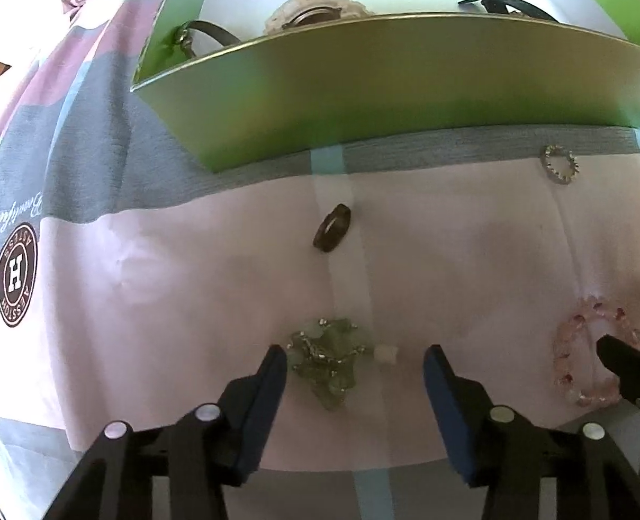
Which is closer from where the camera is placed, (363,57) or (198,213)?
(363,57)

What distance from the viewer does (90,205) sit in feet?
0.55

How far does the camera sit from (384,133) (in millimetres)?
147

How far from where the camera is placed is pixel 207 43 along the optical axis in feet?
0.51

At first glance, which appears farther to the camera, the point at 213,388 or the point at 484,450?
the point at 213,388

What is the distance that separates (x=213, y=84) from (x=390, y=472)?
16.7 centimetres

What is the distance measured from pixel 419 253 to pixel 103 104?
24.2cm

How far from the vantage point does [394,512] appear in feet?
0.36

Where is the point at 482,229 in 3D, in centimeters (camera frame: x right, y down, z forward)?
(7.2, -1.4, 13.2)

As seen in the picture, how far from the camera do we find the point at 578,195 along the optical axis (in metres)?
0.13

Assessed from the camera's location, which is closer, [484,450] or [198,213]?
[484,450]

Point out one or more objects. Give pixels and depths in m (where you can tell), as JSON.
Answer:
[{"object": "green box", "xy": [406, 90], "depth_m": 0.116}, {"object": "dark ring", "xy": [332, 226]}, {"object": "green pendant", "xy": [327, 361], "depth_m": 0.131}]

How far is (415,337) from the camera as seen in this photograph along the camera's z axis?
0.13m

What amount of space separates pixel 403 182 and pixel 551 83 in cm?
8.9

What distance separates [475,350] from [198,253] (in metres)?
0.13

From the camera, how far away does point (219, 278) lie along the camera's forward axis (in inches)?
5.74

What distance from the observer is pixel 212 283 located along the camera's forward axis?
0.15 m

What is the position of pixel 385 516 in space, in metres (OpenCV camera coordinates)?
(0.026, 0.114, 0.109)
